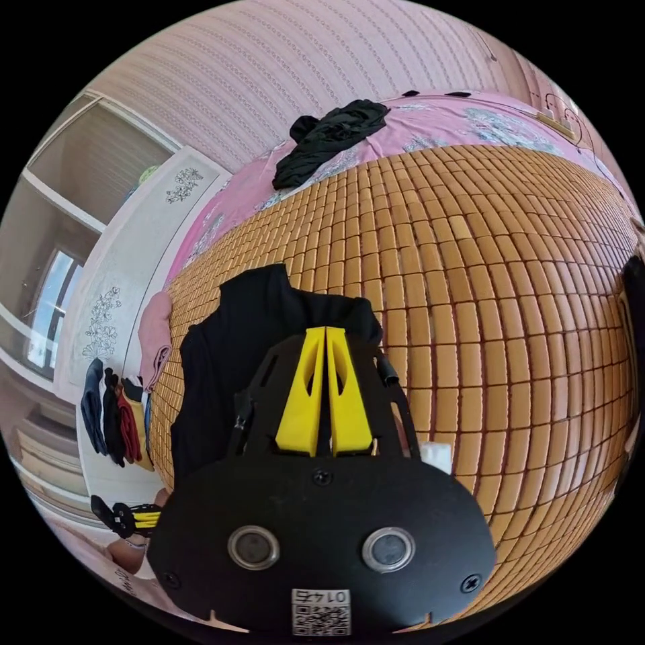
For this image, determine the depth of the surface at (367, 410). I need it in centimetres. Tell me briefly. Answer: 6.7 centimetres from the camera.
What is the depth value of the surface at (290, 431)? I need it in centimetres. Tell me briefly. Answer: 6.1 centimetres, roughly.
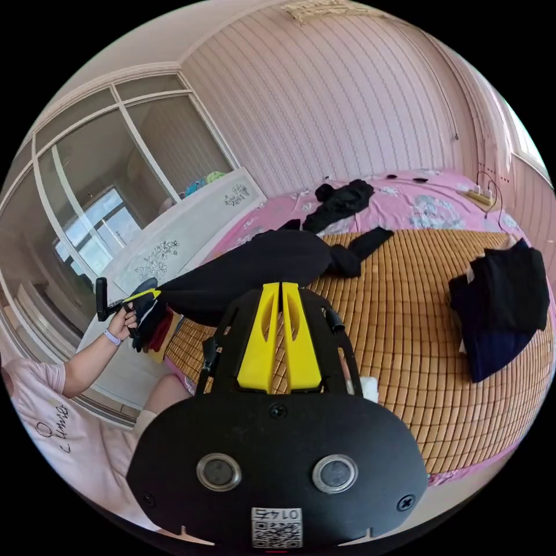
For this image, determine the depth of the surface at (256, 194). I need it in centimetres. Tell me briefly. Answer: 177.6 centimetres from the camera.
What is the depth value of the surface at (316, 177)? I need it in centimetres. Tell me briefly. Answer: 150.3 centimetres, roughly.
